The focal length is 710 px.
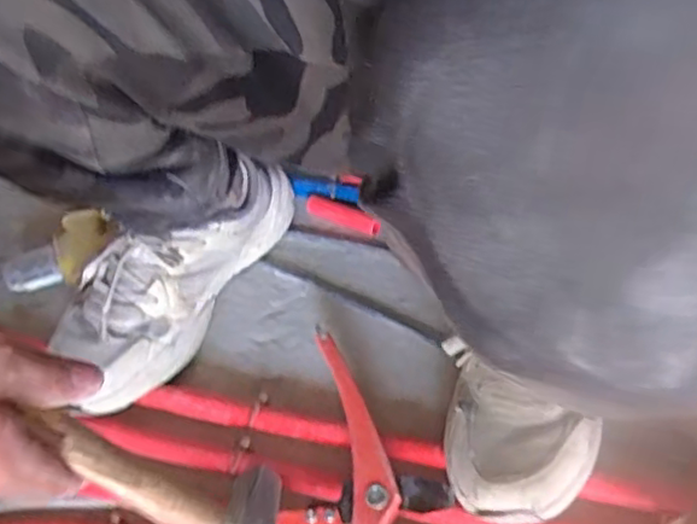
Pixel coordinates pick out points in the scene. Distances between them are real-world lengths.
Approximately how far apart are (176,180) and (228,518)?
0.24m

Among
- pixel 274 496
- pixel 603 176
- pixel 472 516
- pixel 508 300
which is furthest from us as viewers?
pixel 472 516

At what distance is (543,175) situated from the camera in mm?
134

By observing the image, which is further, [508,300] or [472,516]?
[472,516]

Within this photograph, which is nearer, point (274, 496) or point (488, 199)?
point (488, 199)

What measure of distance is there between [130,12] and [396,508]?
34.6 centimetres

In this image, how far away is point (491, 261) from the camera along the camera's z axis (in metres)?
0.15

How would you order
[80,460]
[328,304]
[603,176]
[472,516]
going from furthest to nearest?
[328,304] → [472,516] → [80,460] → [603,176]

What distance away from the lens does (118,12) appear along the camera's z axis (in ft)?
1.05

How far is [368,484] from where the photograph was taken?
497mm

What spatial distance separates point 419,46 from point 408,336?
48.8 centimetres

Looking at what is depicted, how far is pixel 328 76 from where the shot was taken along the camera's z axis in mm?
409

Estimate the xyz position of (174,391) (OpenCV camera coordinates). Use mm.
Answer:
(-141, 107, 589)

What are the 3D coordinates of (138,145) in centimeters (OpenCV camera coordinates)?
(-11.9, -6.5, 42.6)

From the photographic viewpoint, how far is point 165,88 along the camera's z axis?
1.228 ft

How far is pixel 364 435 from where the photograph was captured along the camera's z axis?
20.53 inches

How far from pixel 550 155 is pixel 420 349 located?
0.49 metres

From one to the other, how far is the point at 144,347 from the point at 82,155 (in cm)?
23.0

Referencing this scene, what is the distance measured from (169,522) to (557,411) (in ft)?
0.89

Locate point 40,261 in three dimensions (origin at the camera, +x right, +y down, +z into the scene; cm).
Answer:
(-29.5, 0.2, 71.8)

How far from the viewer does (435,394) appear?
0.57 m

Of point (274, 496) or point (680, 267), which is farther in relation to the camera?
point (274, 496)

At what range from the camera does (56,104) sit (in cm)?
35.7
